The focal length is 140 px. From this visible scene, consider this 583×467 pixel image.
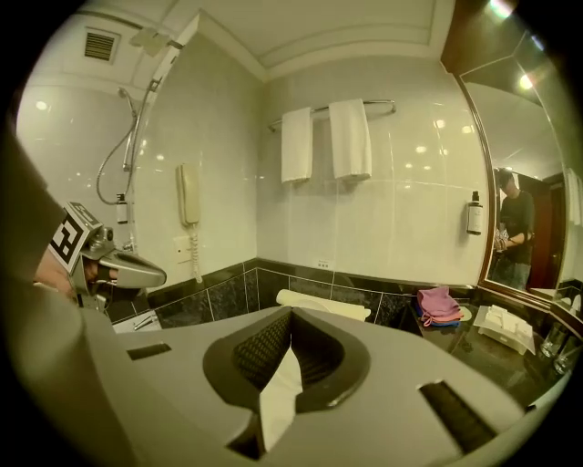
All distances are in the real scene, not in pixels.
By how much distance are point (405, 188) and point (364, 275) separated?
0.399 m

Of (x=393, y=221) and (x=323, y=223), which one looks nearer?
(x=393, y=221)

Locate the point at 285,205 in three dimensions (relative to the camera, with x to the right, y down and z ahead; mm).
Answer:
(-36, -167, 685)

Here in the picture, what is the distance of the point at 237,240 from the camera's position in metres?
0.677

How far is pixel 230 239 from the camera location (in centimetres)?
63.8

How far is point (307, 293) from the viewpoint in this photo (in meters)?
0.690

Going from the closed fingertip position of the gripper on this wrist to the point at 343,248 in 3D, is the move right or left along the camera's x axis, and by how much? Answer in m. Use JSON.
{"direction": "right", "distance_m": 0.232}

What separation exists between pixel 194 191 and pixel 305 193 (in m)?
0.462

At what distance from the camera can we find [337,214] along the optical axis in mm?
575

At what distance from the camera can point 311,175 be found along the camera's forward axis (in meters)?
0.550

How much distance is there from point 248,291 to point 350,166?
812 mm

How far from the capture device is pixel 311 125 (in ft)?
1.651

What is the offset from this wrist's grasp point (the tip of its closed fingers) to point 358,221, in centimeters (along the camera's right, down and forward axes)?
(28.2, -12.6, 43.2)

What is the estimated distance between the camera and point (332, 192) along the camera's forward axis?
0.571 meters

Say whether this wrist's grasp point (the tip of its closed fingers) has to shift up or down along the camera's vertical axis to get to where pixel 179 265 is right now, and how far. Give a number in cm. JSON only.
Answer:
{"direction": "down", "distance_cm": 4.8}

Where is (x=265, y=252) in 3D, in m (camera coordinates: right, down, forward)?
(-0.157, 0.079, 0.783)

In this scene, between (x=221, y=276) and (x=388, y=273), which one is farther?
(x=221, y=276)

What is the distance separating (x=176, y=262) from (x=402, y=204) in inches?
34.85

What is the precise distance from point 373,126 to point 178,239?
902 mm

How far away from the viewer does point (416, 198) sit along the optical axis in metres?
0.418

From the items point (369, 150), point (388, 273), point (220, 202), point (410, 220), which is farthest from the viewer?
point (220, 202)

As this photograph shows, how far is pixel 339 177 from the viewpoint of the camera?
1.551 feet

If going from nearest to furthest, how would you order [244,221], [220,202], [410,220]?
[410,220]
[220,202]
[244,221]

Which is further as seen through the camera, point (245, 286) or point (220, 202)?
point (245, 286)

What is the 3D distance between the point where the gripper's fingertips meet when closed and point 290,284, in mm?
656

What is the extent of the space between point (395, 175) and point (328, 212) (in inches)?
12.69

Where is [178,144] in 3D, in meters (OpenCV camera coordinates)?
(-0.414, -0.340, 0.351)
